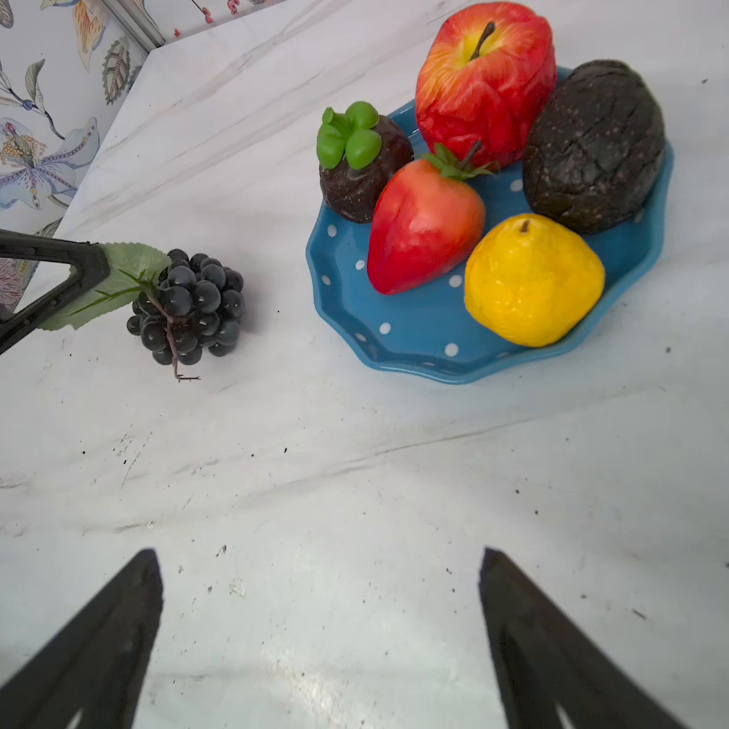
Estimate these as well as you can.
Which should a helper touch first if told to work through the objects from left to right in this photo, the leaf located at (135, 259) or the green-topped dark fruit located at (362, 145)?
The leaf
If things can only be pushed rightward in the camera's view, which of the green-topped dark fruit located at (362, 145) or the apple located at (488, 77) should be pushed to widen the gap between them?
The apple
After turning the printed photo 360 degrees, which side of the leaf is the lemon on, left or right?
Right
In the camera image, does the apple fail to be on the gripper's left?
Yes
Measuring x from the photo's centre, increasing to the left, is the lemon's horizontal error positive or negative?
Negative
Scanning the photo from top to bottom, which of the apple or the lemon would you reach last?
The lemon
